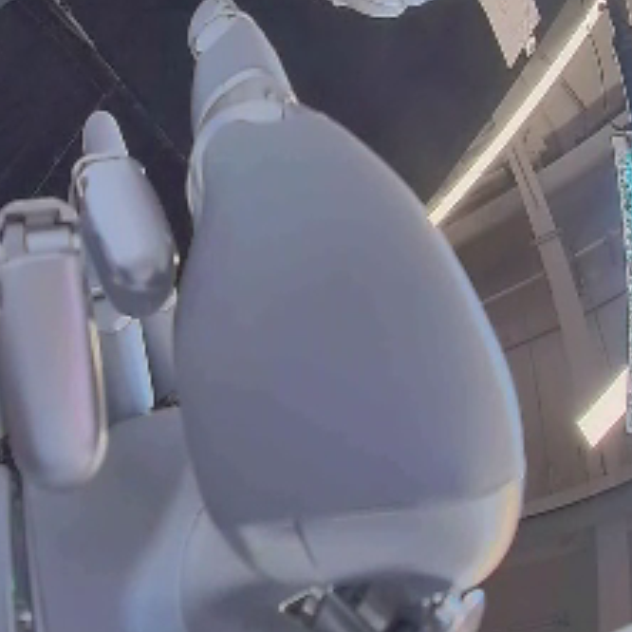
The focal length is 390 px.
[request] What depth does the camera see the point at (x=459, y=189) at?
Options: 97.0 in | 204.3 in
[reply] 97.0 in
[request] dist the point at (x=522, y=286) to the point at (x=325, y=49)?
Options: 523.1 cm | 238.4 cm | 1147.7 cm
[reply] 238.4 cm
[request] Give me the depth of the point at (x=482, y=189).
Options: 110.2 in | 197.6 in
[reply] 110.2 in
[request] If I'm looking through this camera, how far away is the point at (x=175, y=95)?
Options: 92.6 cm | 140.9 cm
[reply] 92.6 cm
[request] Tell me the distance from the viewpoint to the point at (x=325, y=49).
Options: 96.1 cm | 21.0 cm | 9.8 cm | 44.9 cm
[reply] 96.1 cm
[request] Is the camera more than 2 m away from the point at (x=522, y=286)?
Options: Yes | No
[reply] Yes
